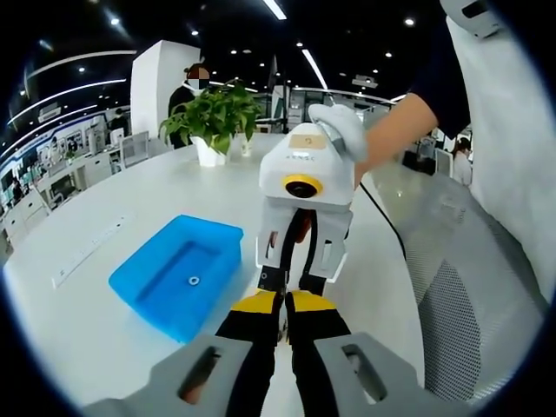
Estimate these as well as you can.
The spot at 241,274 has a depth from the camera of 240 mm.
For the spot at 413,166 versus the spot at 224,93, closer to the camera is the spot at 224,93.
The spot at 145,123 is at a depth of 2242 mm.
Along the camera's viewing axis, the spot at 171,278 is 213 mm out.
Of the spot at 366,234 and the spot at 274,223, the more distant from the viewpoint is the spot at 366,234.
